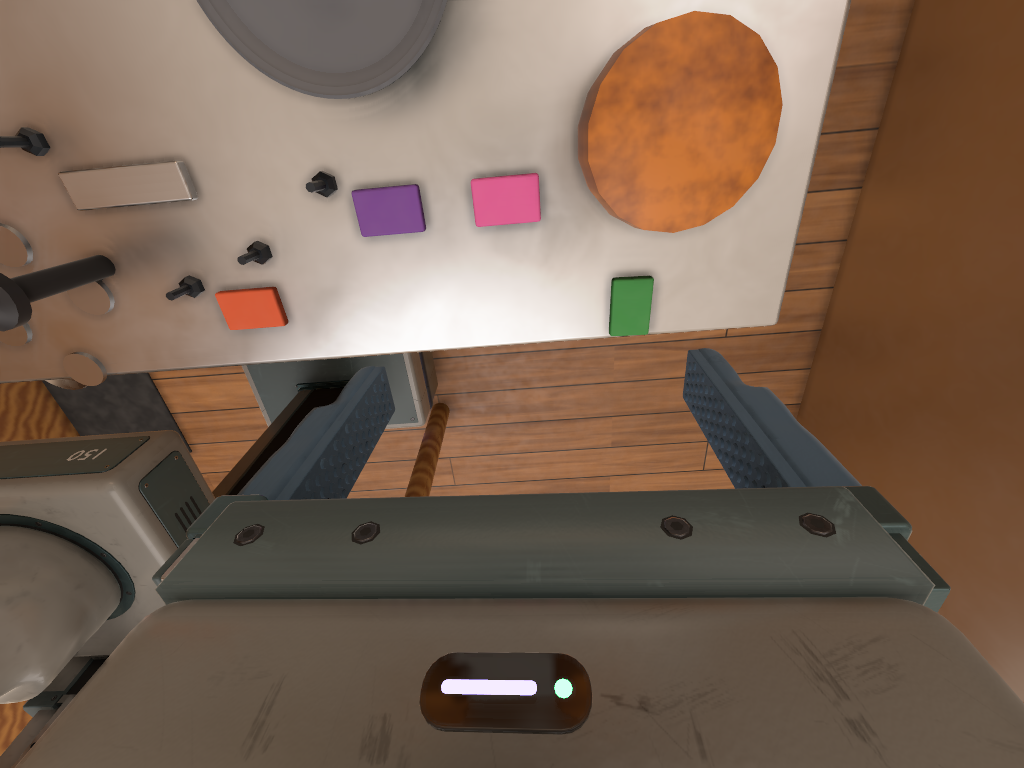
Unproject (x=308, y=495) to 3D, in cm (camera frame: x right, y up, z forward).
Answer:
(-5.1, -2.8, 10.9)

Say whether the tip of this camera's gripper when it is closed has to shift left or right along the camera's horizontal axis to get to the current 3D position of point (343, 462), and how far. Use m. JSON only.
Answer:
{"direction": "left", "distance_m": 0.058}

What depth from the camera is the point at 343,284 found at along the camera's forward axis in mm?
324

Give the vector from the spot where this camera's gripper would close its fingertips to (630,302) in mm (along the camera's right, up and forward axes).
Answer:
(80, 60, 158)

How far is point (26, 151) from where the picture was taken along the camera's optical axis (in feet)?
0.911

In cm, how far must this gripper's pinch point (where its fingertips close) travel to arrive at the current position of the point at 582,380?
123.2

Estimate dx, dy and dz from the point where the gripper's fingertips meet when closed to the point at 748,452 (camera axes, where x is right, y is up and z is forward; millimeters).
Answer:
(51, -18, -56)

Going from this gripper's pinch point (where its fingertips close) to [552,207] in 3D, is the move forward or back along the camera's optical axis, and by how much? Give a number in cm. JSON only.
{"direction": "forward", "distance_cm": 13.3}

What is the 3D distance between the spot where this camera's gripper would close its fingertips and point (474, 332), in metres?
0.187

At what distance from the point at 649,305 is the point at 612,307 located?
0.027 m

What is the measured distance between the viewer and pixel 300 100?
0.268 meters

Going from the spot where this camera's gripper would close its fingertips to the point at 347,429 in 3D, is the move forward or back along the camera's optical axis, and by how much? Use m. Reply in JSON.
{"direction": "back", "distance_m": 0.033}

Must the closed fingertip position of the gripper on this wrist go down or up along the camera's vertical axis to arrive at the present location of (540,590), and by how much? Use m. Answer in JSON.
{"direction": "down", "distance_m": 0.030}

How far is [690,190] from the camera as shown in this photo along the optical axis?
0.244 metres

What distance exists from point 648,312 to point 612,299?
0.097 ft

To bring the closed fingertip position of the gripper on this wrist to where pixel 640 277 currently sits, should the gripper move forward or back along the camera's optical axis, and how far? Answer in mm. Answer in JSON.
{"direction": "forward", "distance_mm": 151}

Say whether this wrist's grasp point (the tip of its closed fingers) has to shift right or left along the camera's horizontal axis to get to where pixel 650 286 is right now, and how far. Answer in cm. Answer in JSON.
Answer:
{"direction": "right", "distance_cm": 9.3}

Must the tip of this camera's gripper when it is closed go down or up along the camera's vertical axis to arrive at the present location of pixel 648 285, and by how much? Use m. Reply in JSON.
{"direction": "up", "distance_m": 0.071}

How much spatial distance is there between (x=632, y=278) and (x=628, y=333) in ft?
0.139

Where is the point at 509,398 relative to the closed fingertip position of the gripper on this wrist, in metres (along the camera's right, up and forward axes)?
(-0.016, -0.048, 1.248)
